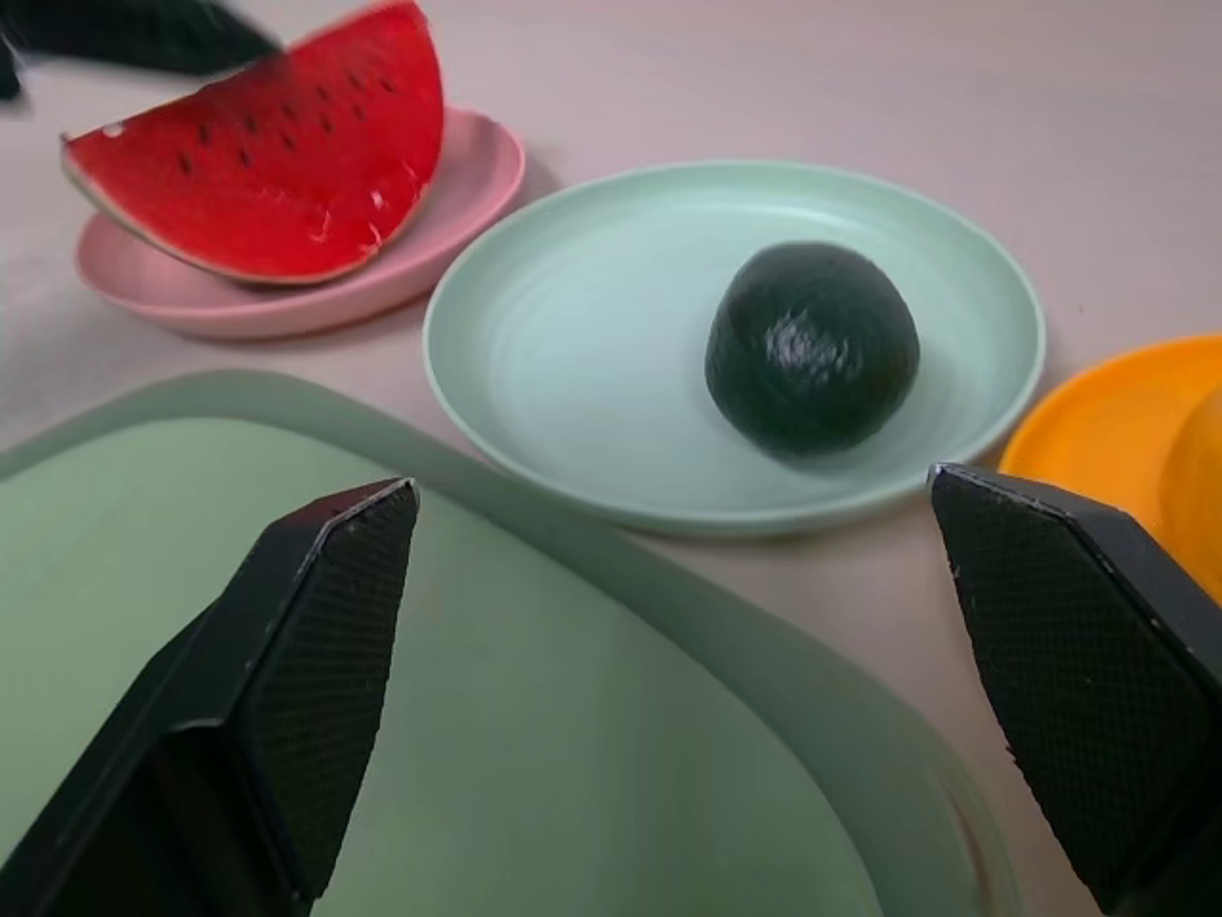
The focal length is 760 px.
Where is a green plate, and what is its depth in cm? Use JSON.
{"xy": [566, 325], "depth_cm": 26.4}
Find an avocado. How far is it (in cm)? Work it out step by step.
Pixel: (812, 358)
Opposite edges: (737, 429), (879, 272)
Size in the image = sqrt((879 - 737)**2 + (429 - 272)**2) = 212 px
Real size ~ 5.6 cm
Distance = focal length * real size / size in the image = 760 * 5.6 / 212 = 20.1 cm
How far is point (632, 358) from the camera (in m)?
0.249
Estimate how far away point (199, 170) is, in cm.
26.3
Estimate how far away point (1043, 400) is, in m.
0.197
